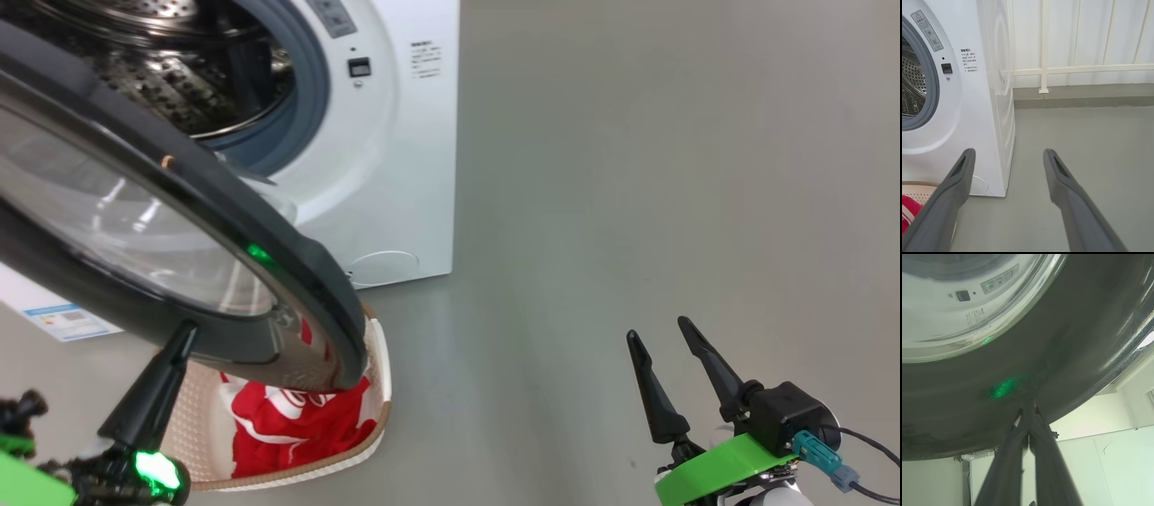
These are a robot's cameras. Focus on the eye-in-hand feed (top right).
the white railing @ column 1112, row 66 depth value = 119.1 cm
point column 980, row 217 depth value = 53.0 cm
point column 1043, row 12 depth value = 99.1 cm
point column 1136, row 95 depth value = 114.8 cm
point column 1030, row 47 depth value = 112.3 cm
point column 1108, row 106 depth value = 117.8 cm
